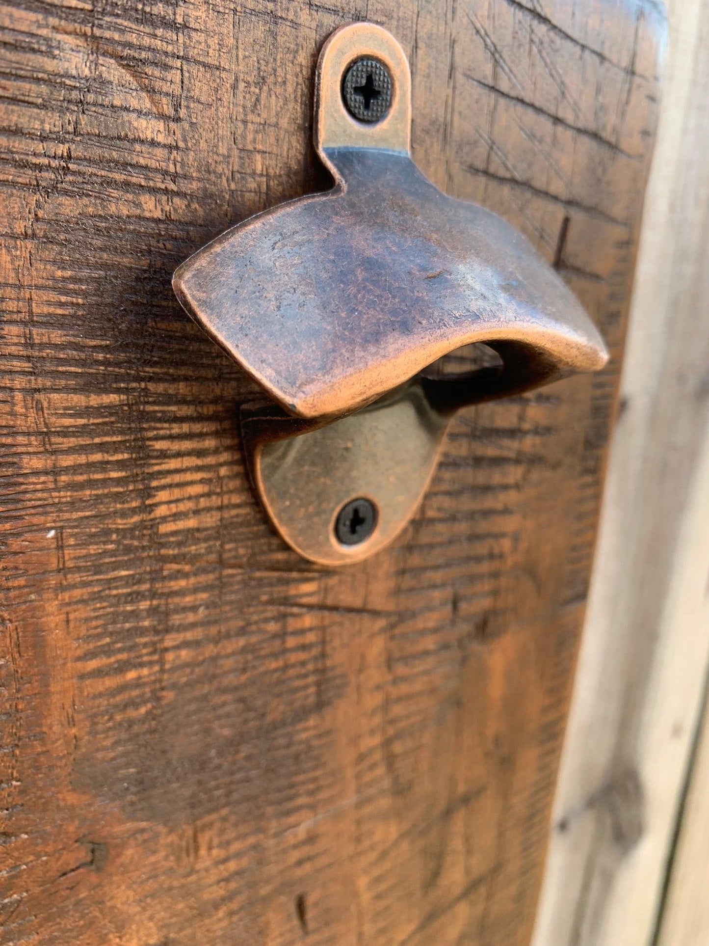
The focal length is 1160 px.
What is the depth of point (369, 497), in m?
0.198
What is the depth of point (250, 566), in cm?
18.9
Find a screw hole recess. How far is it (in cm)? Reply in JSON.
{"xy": [367, 89], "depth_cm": 17.7}
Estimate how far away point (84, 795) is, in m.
0.178
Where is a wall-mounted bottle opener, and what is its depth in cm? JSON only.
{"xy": [373, 314], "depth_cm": 15.6}
